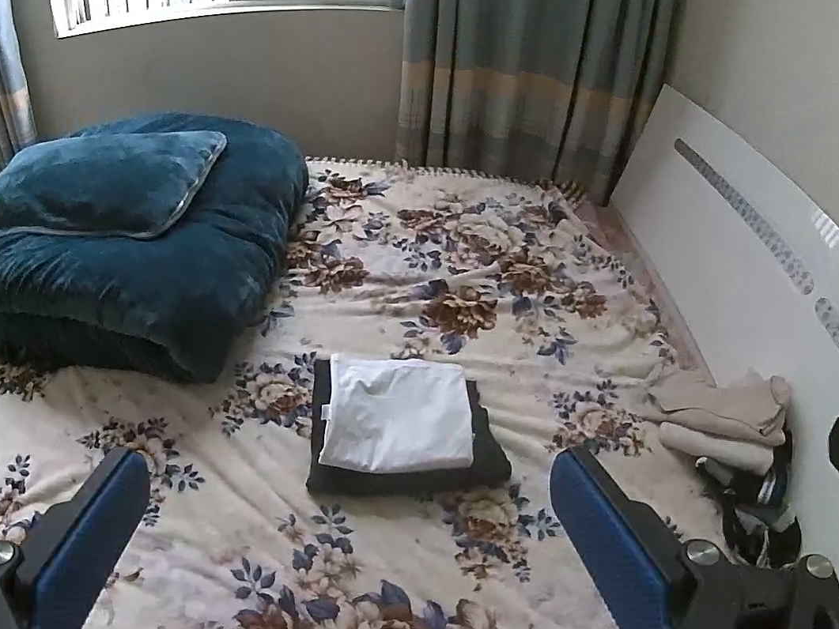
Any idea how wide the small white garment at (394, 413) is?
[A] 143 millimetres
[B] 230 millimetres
[B] 230 millimetres
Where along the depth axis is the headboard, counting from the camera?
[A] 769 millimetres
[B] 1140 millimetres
[A] 769 millimetres
